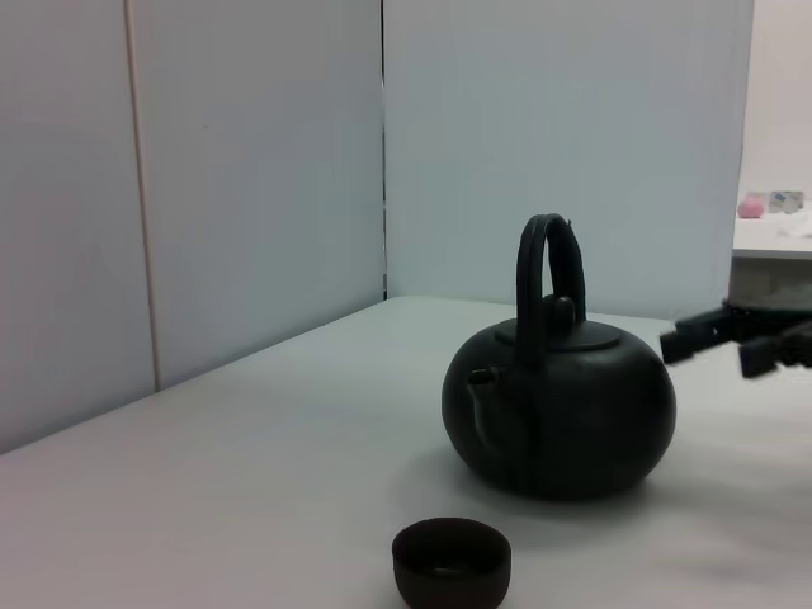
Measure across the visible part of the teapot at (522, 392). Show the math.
Real span ~ 11.5 cm
Edge pixels: (451, 440), (617, 329)
Apparent span = sqrt((617 - 451)**2 + (440 - 329)**2) = 200 px
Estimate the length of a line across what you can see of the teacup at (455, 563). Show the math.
Real span ~ 4.8 cm
Edge pixels: (393, 563), (510, 563)
Apparent span = 510 - 393 = 117 px
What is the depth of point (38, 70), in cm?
50.8
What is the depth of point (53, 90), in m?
0.520
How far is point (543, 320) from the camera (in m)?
0.410
